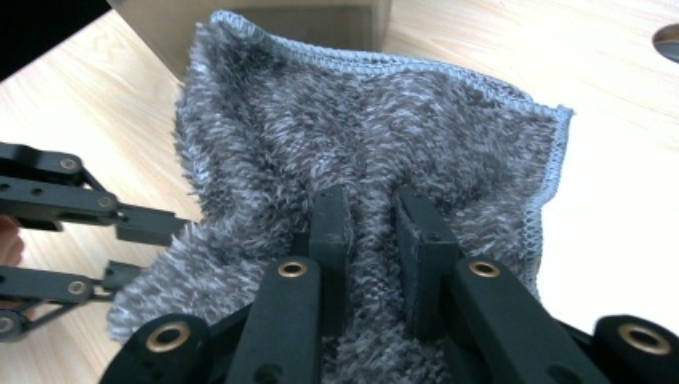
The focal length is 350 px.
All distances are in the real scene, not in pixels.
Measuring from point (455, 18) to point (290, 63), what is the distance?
0.264 metres

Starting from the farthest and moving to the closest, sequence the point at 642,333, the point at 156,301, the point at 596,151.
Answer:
the point at 596,151, the point at 156,301, the point at 642,333

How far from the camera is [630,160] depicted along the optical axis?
8.83 inches

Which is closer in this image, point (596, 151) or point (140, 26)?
point (596, 151)

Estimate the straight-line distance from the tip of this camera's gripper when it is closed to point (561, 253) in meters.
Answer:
0.154

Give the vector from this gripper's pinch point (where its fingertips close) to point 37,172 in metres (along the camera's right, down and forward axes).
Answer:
(-0.138, -0.015, 0.035)

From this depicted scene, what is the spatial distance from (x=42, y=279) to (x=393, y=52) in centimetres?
29.2

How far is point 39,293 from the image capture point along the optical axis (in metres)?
0.131

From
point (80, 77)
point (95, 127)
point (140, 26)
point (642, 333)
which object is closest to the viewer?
point (642, 333)

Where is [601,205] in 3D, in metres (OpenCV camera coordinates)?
(0.162, 0.009, 0.213)

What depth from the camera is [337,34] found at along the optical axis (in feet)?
0.822

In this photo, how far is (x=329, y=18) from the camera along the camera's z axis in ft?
0.785

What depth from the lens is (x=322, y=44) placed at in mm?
260

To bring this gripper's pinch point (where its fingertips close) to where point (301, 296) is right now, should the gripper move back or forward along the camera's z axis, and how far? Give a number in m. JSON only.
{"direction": "back", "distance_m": 0.049}

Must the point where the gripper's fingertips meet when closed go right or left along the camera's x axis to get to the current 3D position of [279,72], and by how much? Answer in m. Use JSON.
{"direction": "left", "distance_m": 0.030}

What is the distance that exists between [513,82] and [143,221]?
0.273 m

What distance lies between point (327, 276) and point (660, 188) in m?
0.243

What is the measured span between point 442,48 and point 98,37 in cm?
39.7

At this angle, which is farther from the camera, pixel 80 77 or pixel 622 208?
pixel 80 77

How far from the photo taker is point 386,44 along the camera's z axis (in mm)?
321

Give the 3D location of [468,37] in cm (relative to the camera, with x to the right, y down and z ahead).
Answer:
(11.5, -13.7, 30.7)

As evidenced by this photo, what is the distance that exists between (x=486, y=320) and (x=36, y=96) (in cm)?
48.8

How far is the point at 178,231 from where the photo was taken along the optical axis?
0.166m

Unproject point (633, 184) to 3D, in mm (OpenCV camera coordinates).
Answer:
(184, -4, 216)

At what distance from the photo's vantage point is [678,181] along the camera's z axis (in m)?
0.213

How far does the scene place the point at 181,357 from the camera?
0.052 metres
